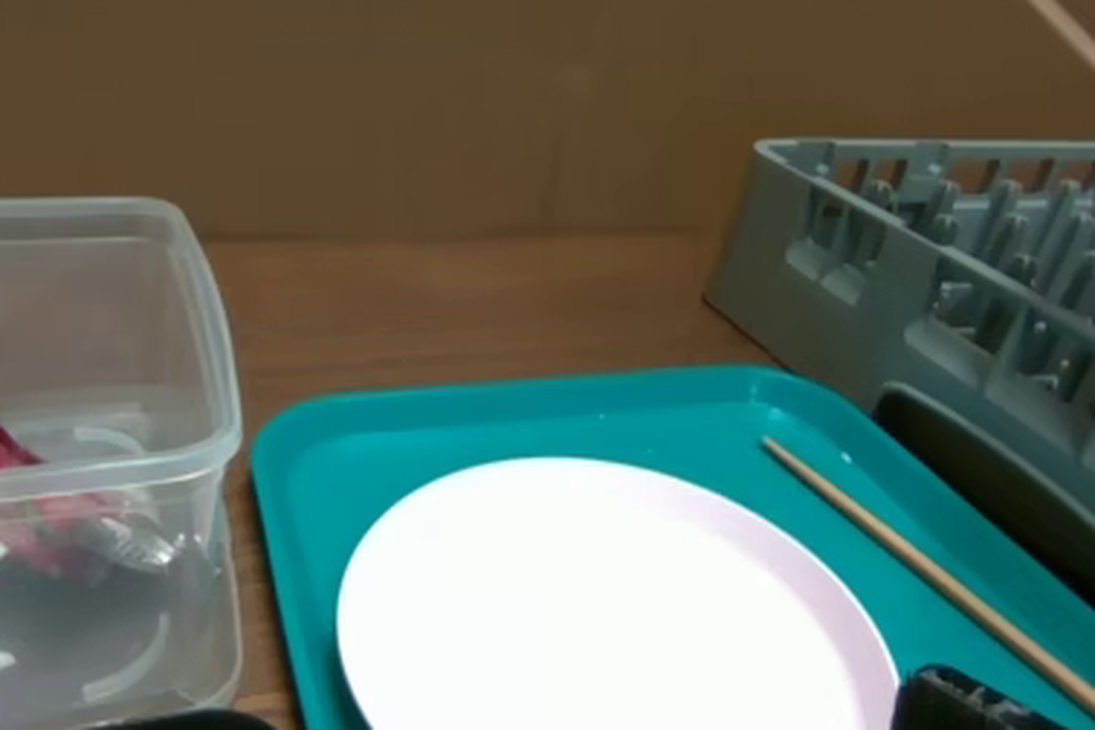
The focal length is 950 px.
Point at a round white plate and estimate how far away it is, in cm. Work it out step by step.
Location: (621, 667)
Endpoints: (346, 672), (893, 672)
Size in the image = 893 - 346 = 547 px
Physical size ~ 18.1 cm
Distance from the camera = focal length * physical size / size in the image = 950 * 18.1 / 547 = 31.4 cm
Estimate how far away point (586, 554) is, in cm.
36.7
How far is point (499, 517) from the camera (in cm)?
37.2
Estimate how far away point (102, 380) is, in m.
0.408
